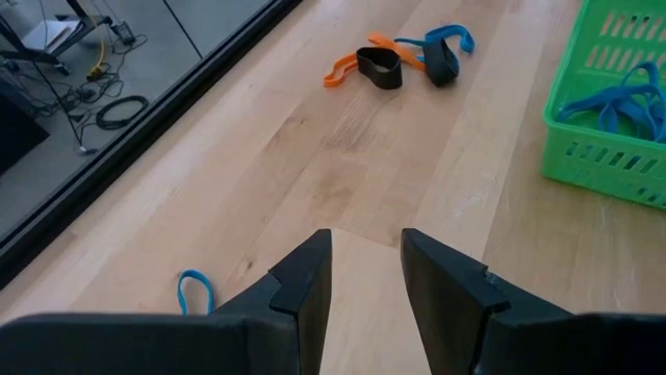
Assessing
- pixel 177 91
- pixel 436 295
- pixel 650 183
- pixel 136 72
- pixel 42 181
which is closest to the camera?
pixel 436 295

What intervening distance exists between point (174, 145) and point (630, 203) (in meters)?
0.354

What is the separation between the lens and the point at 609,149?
6.99 inches

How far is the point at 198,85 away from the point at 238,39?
8.0 centimetres

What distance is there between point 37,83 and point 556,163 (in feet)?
9.280

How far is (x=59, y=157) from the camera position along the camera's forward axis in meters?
1.696

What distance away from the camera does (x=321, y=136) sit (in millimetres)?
288

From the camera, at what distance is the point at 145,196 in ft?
0.925

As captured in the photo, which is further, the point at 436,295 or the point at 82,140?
the point at 82,140

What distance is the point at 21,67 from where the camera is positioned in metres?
2.141

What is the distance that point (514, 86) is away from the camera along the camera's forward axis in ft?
0.933

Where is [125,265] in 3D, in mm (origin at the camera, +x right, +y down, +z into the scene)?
(-153, 54, 243)

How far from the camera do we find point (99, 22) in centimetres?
241.0

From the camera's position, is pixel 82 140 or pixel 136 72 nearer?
pixel 82 140

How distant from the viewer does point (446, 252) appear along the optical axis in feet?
0.285

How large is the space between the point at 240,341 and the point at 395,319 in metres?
0.170

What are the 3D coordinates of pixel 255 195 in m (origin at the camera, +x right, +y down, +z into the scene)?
(-0.062, 0.003, 0.262)

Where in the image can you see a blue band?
(191, 290)
